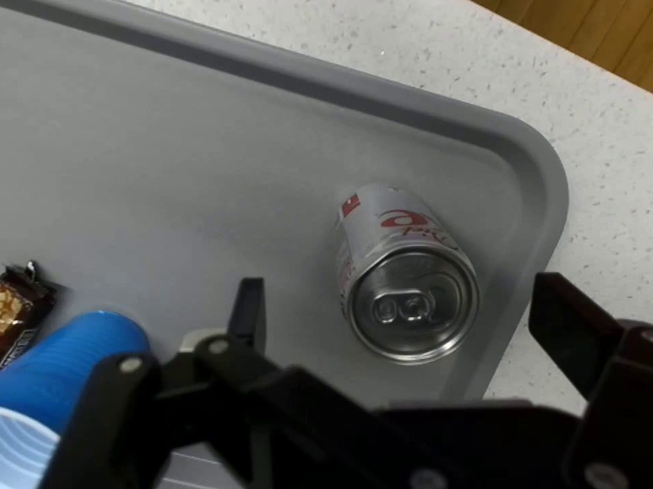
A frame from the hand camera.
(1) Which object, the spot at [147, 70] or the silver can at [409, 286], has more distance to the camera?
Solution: The spot at [147, 70].
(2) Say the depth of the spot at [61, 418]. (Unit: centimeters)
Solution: 21.1 cm.
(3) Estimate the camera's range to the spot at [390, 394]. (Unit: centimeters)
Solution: 34.2 cm.
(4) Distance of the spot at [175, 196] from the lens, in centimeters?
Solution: 29.0 cm.
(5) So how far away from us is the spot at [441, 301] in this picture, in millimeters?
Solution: 200 mm.
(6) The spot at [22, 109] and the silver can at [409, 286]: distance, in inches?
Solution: 9.3 in.
